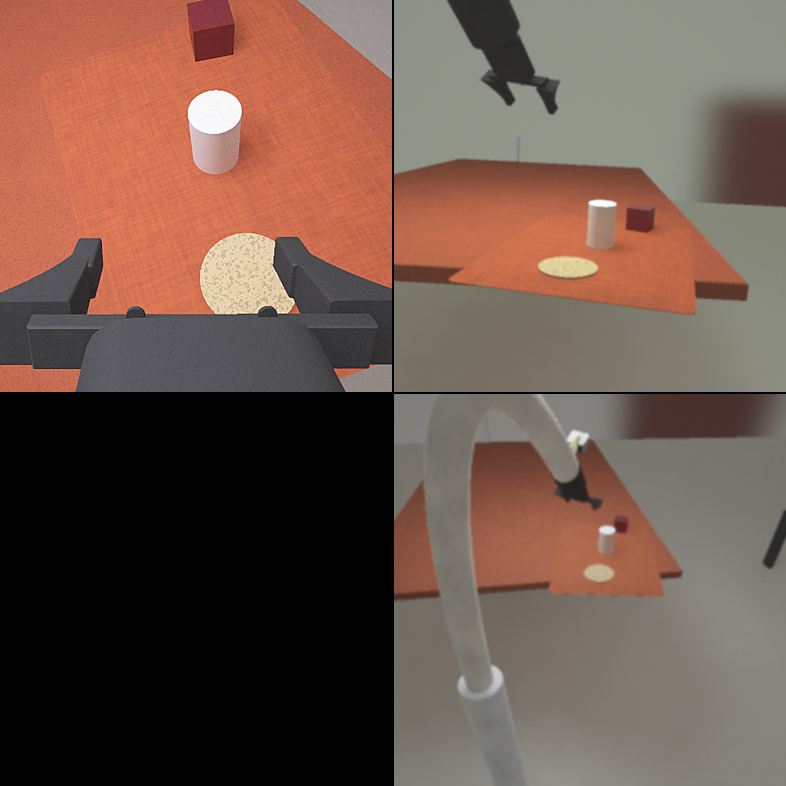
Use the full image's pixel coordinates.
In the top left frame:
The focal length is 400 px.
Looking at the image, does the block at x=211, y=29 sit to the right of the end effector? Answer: yes
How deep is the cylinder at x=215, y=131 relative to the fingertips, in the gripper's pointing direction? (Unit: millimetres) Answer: 228 mm
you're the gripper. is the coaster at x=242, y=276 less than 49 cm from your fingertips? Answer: yes
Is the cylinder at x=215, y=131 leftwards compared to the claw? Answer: no
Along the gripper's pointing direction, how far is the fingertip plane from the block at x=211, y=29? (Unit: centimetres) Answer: 37.0 cm
